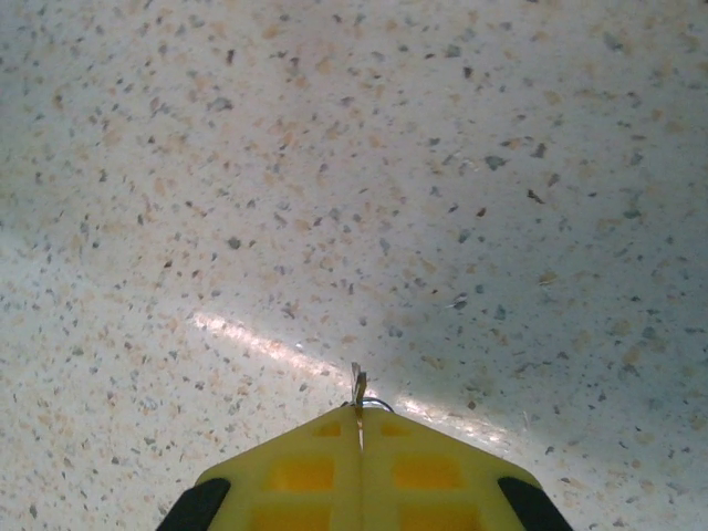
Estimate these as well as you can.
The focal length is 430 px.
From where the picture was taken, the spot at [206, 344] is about 5.1 inches away.
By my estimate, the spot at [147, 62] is 4.6 inches from the camera.
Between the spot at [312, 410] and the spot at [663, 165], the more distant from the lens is the spot at [312, 410].
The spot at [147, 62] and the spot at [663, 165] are 5.1 inches apart.
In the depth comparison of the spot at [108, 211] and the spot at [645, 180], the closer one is the spot at [645, 180].
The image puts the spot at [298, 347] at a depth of 4.8 inches.
